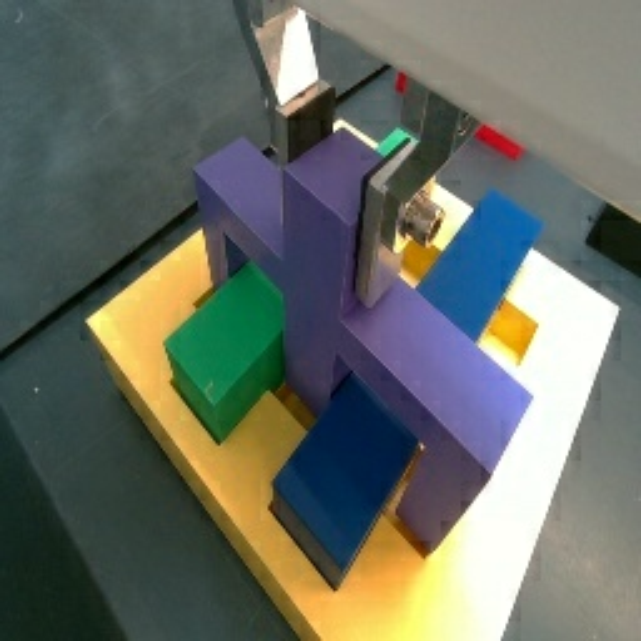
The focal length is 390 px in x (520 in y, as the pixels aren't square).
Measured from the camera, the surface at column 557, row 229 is 36.4 centimeters away.
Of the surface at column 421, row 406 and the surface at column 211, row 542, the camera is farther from the surface at column 211, row 542.
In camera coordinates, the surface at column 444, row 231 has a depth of 27.0 centimeters.
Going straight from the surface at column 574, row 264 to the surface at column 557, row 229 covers 3.5 centimeters.
